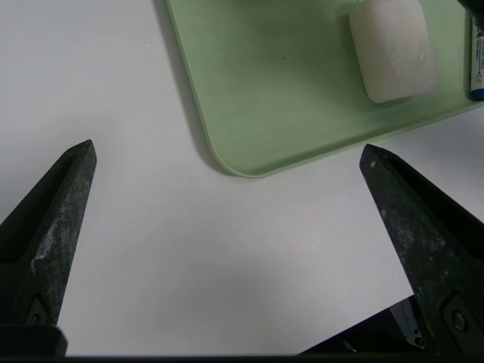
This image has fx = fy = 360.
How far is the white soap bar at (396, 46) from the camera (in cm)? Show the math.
Actual span ~ 6.3 cm
Edges: (357, 56), (429, 39)
Span in pixels = sqrt((429 - 357)**2 + (56 - 39)**2) = 74 px
Depth = focal length * actual span / span in pixels = 360 * 6.3 / 74 = 30.6 cm
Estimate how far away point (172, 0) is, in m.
0.26
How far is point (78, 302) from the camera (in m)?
0.23
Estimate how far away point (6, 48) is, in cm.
23.0
